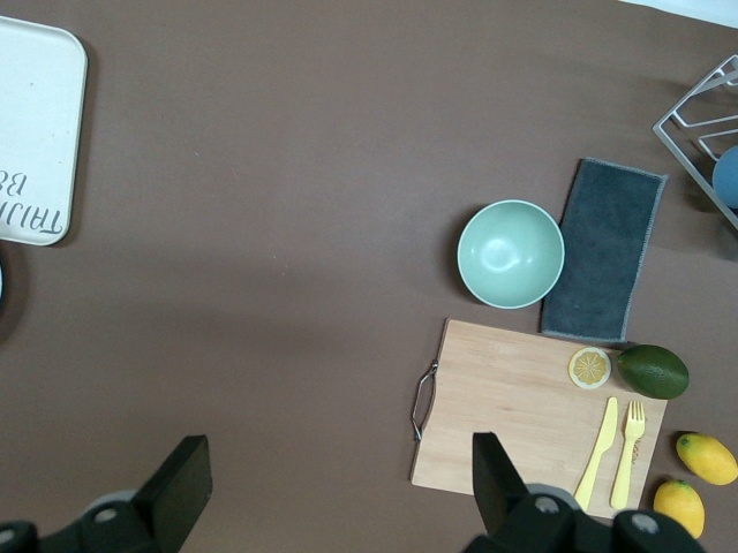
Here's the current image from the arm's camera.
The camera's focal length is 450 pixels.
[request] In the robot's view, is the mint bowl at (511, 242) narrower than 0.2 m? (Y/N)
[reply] Y
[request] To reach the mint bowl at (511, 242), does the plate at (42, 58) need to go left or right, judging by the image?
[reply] right
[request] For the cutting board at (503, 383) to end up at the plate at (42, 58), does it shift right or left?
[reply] left
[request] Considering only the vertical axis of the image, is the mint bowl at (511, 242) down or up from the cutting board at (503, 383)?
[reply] up
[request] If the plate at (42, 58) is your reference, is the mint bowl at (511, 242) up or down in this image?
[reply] down
